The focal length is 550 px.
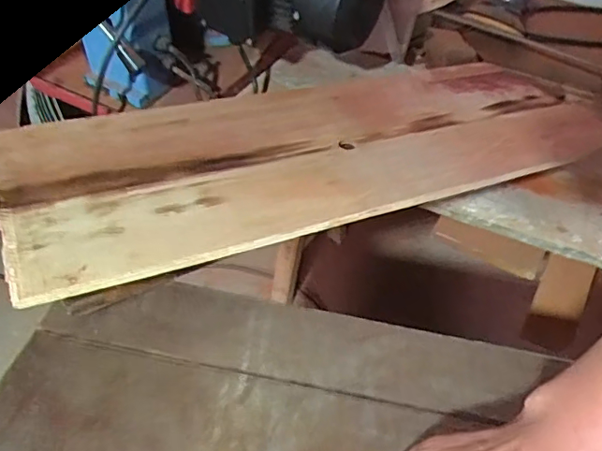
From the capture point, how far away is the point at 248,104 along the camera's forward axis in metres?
0.617

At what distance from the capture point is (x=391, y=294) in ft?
4.781

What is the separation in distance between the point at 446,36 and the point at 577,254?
0.491 meters

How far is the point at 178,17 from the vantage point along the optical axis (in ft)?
2.452

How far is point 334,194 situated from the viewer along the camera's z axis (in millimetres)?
482

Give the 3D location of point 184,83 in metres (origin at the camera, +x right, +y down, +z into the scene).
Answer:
(-0.155, -0.189, 0.748)

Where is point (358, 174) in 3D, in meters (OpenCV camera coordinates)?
(0.053, -0.048, 0.513)

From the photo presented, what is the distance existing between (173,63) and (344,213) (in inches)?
14.66

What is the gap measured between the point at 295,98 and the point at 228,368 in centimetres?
35.7

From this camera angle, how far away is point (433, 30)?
0.949 m

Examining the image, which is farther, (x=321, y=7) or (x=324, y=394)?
(x=321, y=7)

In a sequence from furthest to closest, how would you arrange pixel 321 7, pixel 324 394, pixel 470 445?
pixel 321 7
pixel 324 394
pixel 470 445

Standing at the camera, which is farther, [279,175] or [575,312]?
[575,312]

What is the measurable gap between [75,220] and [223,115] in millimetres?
207

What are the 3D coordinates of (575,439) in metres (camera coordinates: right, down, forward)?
(0.146, 0.114, 0.283)

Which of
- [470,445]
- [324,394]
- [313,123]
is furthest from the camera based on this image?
[313,123]

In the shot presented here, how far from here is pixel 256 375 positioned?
0.409 meters

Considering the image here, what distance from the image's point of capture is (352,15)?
0.735 meters

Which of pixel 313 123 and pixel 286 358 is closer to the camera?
pixel 286 358

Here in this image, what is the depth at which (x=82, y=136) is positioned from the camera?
534mm

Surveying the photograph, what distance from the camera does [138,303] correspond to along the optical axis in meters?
0.449

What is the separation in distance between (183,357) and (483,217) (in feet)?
1.323

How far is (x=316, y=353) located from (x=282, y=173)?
6.85 inches
